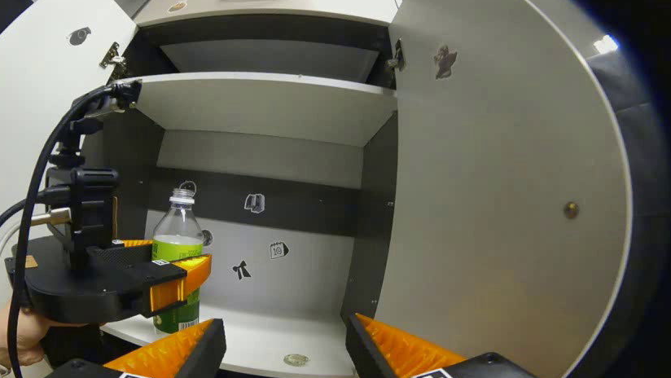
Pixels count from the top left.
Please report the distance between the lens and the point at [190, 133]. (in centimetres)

51.6 centimetres

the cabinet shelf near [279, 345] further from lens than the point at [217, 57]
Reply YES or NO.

NO

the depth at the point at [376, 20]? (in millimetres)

355 millimetres

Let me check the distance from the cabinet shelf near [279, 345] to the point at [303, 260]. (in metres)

0.208 metres

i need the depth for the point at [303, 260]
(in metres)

0.506 metres

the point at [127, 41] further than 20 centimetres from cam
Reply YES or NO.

YES

